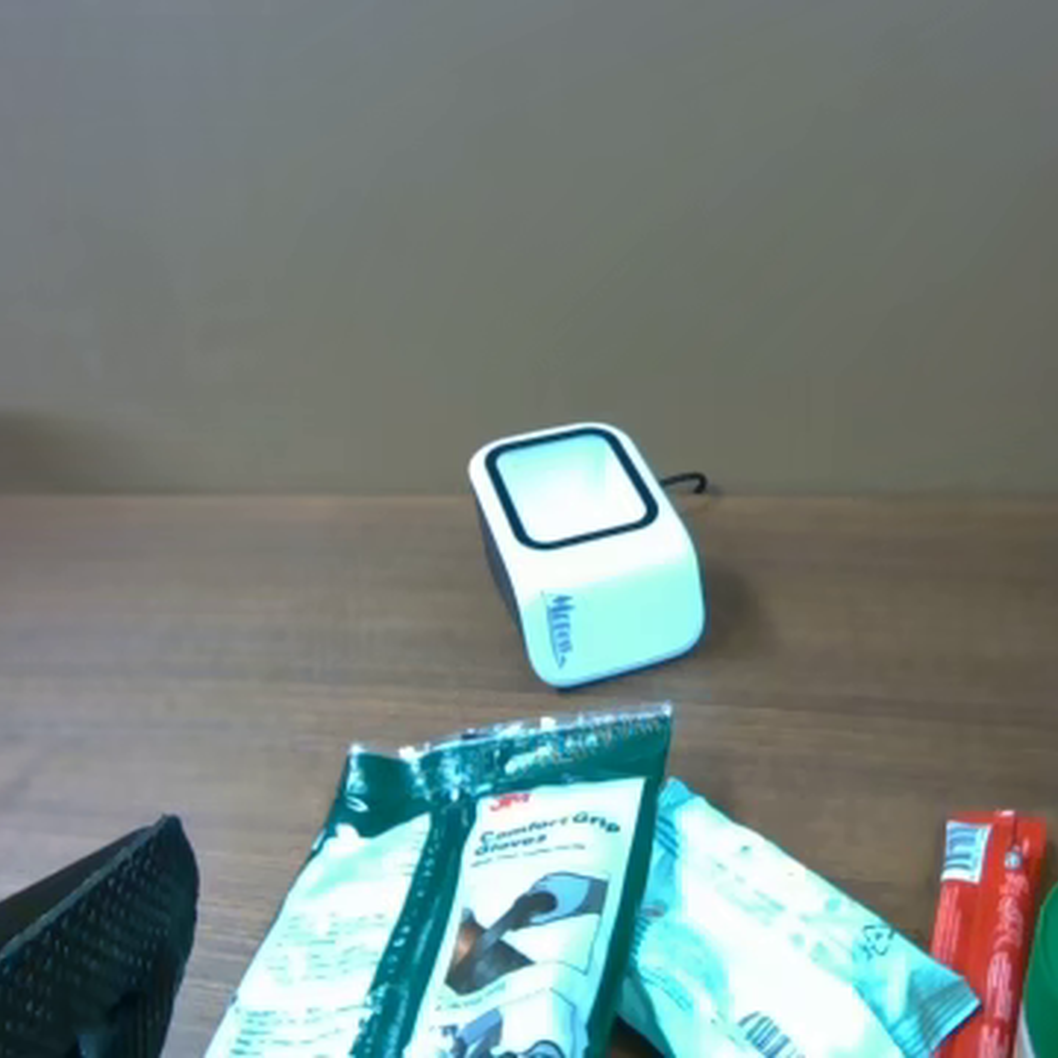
**If you pan a magnifier upward starting at the photo's bottom edge, which of the white square scanner or the packet @ (445, 950) does it pass over first?**
the packet

**Assuming they are the same real size, which would fill less of this camera's frame, the packet @ (445, 950) or the white square scanner?**
the white square scanner

**If this scene were split into depth-ordered layers for compositing, would the layer for the packet @ (445, 950) sit above the layer for the white square scanner?**
yes

**Calling sorted(objects, key=lambda o: o.y) on pixel coordinates with y pointing down, which is last, the packet @ (445, 950) or the white square scanner?**
the packet

